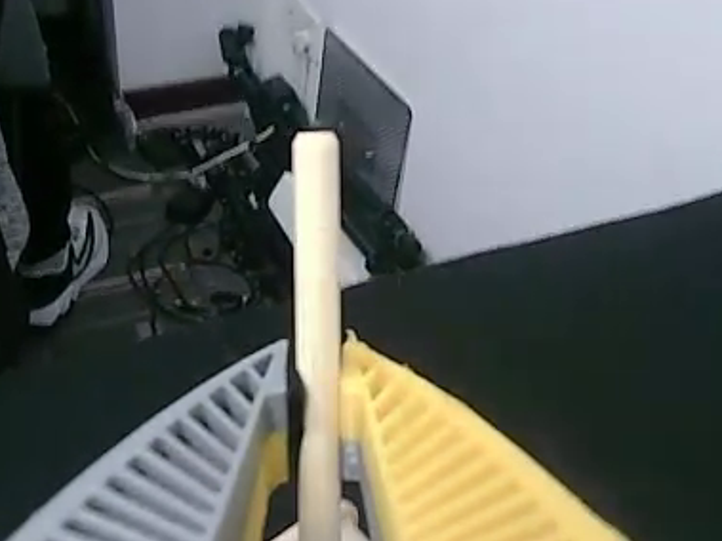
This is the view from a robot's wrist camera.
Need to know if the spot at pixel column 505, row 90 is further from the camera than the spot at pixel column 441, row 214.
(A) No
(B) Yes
A
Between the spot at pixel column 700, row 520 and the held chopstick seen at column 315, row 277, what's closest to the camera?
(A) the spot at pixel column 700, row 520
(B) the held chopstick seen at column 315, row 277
B
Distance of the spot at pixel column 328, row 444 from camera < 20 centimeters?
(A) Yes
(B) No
A
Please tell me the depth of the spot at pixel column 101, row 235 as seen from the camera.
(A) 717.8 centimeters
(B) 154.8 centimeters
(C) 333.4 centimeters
B
